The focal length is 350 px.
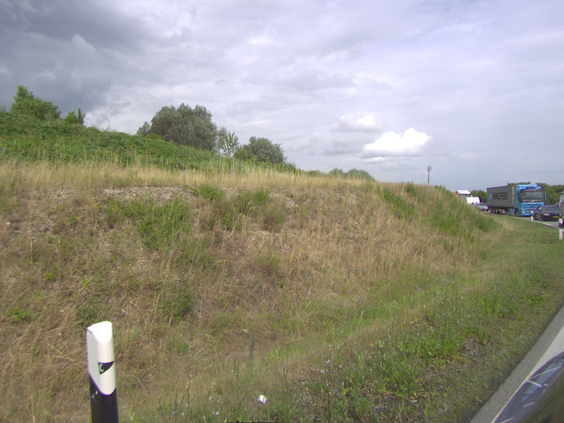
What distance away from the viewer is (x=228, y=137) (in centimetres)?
5823

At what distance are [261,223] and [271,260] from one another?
1487 mm

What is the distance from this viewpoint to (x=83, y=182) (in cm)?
685

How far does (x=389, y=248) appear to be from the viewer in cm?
1055

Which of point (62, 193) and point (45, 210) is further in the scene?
point (62, 193)

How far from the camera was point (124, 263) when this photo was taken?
17.7 ft

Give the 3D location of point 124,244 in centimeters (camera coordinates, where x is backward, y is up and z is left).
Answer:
(-560, -53, 259)

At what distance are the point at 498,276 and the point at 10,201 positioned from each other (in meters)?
9.68

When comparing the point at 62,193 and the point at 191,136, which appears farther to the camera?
the point at 191,136

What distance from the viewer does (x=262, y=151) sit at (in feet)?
241

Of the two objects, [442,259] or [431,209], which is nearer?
[442,259]

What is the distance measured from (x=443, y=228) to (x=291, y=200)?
7.94 meters

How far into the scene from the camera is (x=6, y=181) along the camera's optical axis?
635 centimetres

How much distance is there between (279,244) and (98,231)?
146 inches

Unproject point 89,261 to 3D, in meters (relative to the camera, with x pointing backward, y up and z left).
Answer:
(-5.06, -0.72, 2.88)

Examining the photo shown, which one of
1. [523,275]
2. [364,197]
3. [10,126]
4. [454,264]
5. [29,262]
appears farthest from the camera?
[10,126]

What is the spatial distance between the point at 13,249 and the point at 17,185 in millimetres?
1888

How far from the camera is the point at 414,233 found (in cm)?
1272

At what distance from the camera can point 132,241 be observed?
587 centimetres

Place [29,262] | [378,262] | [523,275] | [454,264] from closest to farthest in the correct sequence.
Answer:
[29,262] → [523,275] → [378,262] → [454,264]

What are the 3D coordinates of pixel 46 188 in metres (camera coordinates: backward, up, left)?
(-6.24, 0.42, 4.41)

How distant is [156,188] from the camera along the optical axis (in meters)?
7.74

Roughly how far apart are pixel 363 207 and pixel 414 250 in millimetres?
2306
